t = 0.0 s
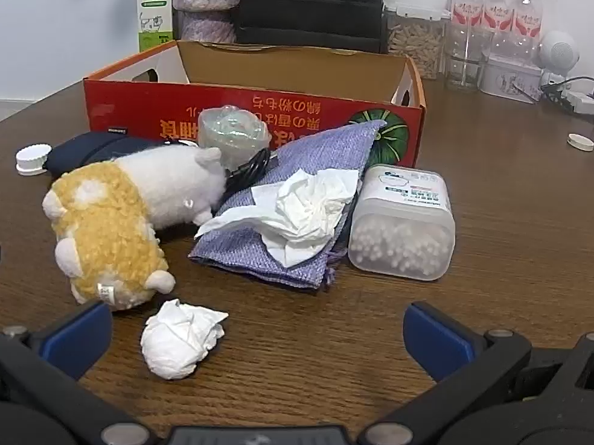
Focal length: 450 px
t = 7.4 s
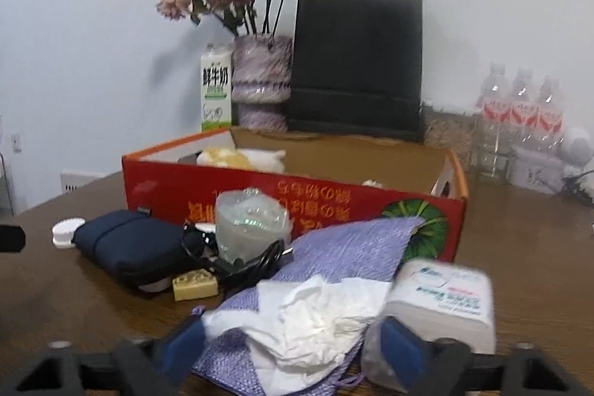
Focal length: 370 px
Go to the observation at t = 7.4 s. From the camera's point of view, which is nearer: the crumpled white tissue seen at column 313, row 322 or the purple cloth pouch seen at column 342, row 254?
The crumpled white tissue.
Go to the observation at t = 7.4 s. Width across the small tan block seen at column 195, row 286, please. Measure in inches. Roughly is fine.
Approximately 1 inch.
